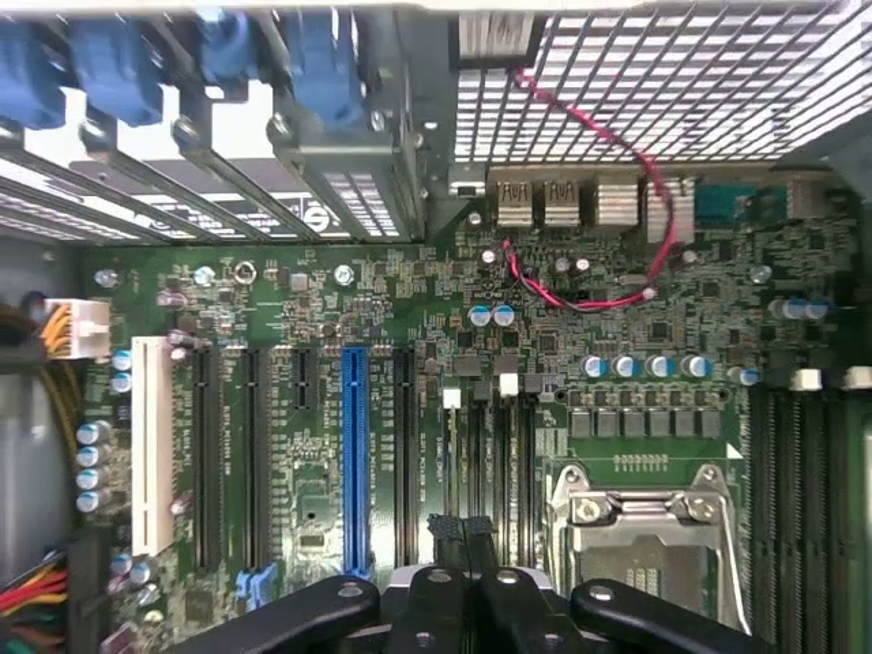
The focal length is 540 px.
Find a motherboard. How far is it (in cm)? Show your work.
Pixel: (297, 402)
Edge pixels: (86, 414), (851, 416)
Apparent span = √((851 − 86)² + (416 − 414)²) = 765 px
Actual span ≈ 31.5 cm
Depth = focal length × actual span / apparent span = 540 × 31.5 / 765 = 22.2 cm
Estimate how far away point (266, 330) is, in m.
0.222
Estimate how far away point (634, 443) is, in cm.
21.8
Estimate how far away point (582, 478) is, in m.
0.218
